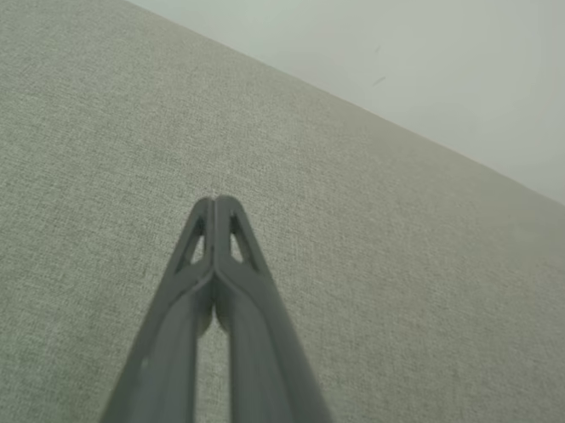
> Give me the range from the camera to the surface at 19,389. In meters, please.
Its depth is about 0.131 meters.
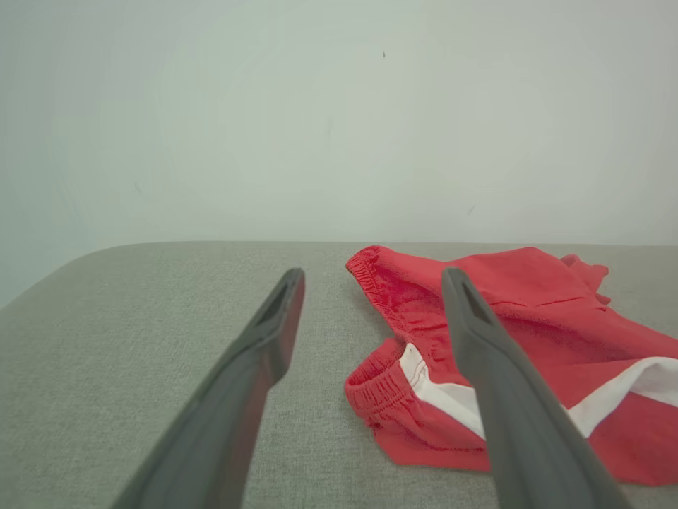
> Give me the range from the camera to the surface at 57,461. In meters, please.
Its depth is about 0.201 meters.
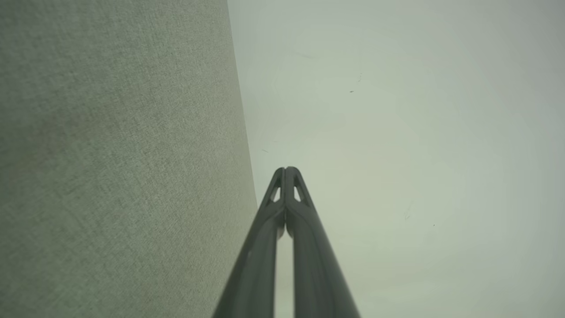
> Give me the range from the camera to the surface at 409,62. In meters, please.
Its depth is about 0.417 meters.
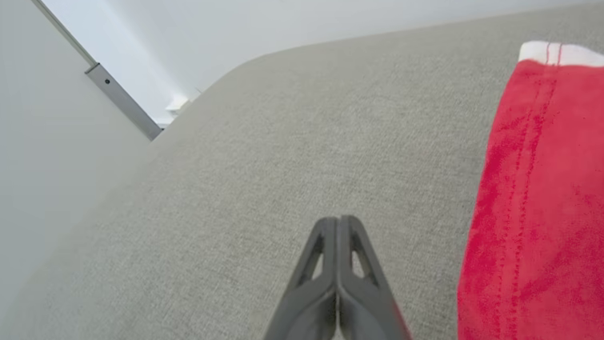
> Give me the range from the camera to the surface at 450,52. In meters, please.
Its depth is about 0.335 meters.
